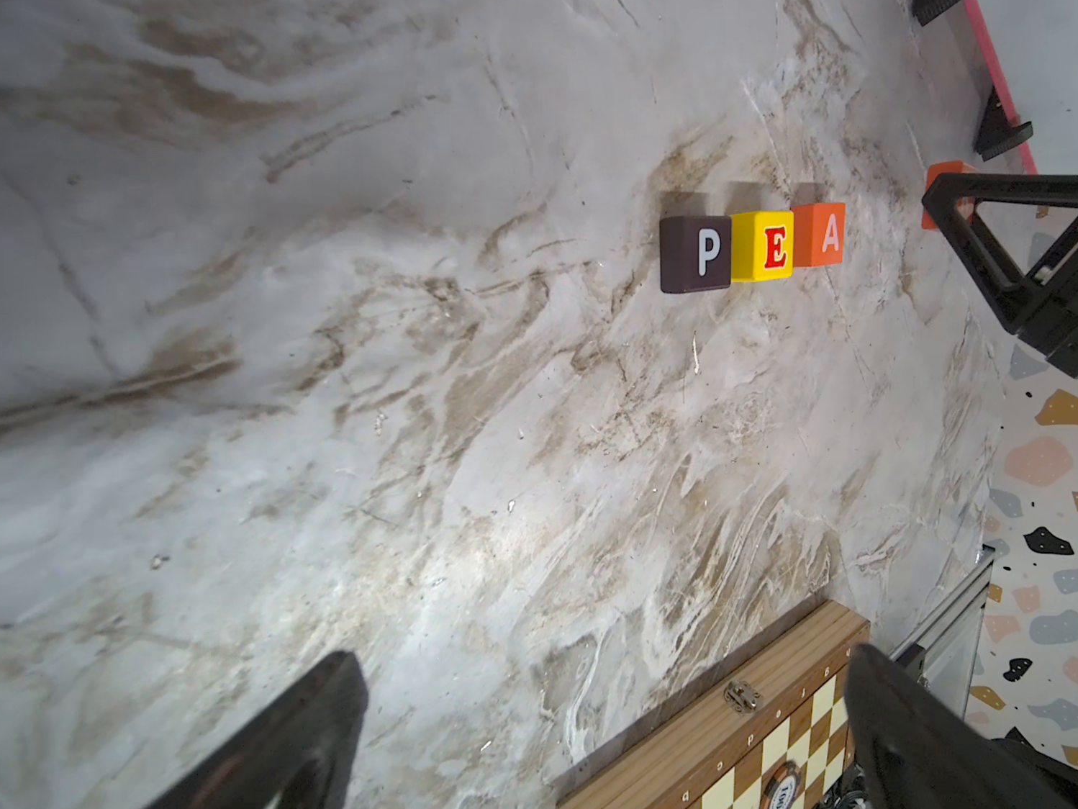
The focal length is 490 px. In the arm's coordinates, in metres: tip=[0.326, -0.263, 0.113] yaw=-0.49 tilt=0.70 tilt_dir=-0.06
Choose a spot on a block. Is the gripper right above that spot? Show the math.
Block: pixel (696, 239)
Spot straight below the gripper: (437, 505)
Error right in the picture: about 0.108 m
Error up in the picture: about 0.089 m
Picture right, in the arm's axes = (cos(yaw), sin(yaw)) = (cos(-0.49), sin(-0.49)) = (0.882, -0.471)
Picture up, in the arm's axes = (-sin(yaw), cos(yaw)) = (0.471, 0.882)
Move = error right * picture right + error up * picture up = 0.108 * (0.882, -0.471) + 0.089 * (0.471, 0.882) = (0.137, 0.028) m
Goal = tip + move = (0.326, -0.263) + (0.137, 0.028) = (0.463, -0.235) m
Distance to move = sqrt(0.137^2 + 0.028^2) = 0.140 m
Lined up (within 0.02 m)? 0.140 >= 0.02, so no
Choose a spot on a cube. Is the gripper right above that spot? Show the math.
Cube: pixel (821, 221)
Spot straight below the gripper: (437, 505)
Error right in the picture: about 0.198 m
Error up in the picture: about 0.102 m
Picture right, in the arm's axes = (cos(yaw), sin(yaw)) = (cos(-0.49), sin(-0.49)) = (0.882, -0.471)
Picture up, in the arm's axes = (-sin(yaw), cos(yaw)) = (0.471, 0.882)
Move = error right * picture right + error up * picture up = 0.198 * (0.882, -0.471) + 0.102 * (0.471, 0.882) = (0.223, -0.003) m
Goal = tip + move = (0.326, -0.263) + (0.223, -0.003) = (0.549, -0.266) m
Distance to move = sqrt(0.223^2 + (-0.003)^2) = 0.223 m
Lined up (within 0.02 m)? 0.223 >= 0.02, so no
